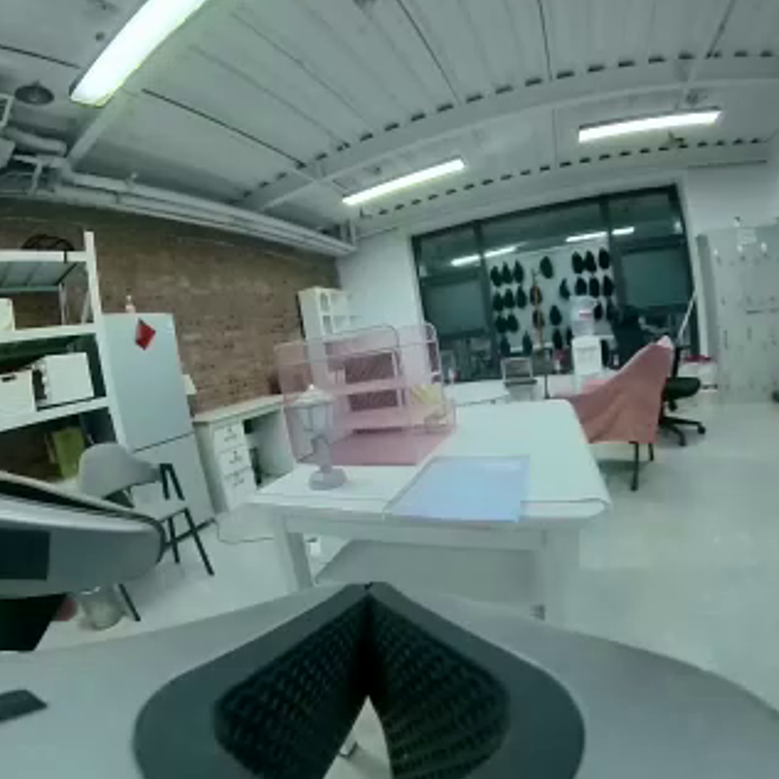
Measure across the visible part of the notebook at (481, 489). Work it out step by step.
Real size ≈ 18.3 cm
Endpoints: (407, 489), (526, 489)
Size in pixels = 526 - 407 = 119 px
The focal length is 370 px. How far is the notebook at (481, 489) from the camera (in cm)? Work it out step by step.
Depth = focal length × real size / size in pixels = 370 × 18.3 / 119 = 56.9 cm
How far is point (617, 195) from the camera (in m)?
3.789
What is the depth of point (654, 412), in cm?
192.5
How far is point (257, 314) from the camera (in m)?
3.977
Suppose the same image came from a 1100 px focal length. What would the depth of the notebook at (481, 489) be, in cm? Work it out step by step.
Depth = focal length × real size / size in pixels = 1100 × 18.3 / 119 = 169.2 cm
